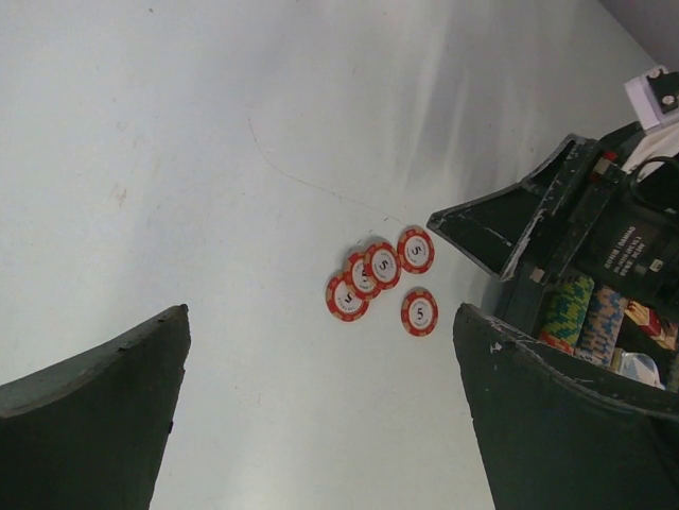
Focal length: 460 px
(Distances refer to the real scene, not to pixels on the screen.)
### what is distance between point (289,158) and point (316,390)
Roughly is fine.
~176mm

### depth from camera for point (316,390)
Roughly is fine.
~343mm

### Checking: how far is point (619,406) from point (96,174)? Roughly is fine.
~291mm

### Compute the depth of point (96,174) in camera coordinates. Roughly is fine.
~275mm

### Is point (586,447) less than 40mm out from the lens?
no

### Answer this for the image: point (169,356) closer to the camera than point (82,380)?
no

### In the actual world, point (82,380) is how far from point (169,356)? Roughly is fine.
~44mm

